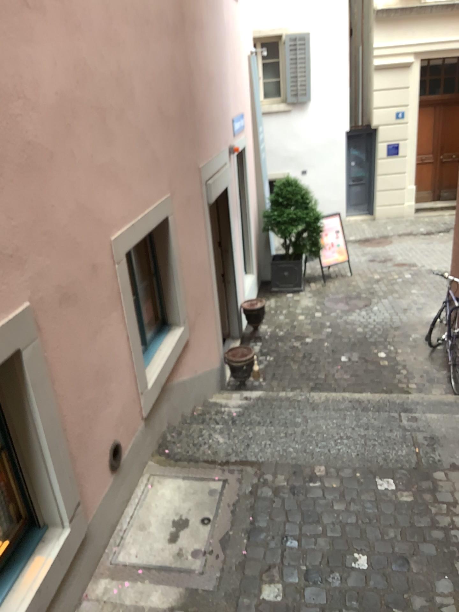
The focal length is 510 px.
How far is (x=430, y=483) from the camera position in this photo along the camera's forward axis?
3020 mm

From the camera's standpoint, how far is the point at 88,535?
2.53 m

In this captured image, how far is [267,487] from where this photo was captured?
3.10 meters

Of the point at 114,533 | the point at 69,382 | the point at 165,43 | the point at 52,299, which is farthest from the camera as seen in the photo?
the point at 165,43

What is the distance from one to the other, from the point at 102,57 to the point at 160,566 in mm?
2737

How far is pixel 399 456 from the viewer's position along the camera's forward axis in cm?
327

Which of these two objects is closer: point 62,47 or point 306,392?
point 62,47

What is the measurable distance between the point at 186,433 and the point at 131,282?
48.7 inches

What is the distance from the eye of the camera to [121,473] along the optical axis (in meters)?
3.07

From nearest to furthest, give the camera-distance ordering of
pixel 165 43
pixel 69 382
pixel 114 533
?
pixel 69 382 → pixel 114 533 → pixel 165 43

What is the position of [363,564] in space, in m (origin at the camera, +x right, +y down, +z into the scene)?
(0.67, 1.31, 2.54)

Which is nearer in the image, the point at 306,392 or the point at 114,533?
the point at 114,533

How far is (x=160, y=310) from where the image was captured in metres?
3.92

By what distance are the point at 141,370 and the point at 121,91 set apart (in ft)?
5.70

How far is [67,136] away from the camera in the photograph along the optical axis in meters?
2.41

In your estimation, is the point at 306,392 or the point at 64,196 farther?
the point at 306,392

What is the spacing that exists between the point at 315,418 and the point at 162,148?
7.76ft

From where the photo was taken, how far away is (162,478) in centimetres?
326

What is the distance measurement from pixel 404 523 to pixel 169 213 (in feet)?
8.52

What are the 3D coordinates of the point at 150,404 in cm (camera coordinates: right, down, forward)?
(-56, 76, 373)

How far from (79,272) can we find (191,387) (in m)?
2.38

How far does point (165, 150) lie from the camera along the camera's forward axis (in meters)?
3.93

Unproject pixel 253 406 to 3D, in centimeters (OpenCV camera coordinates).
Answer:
(22, 93, 447)
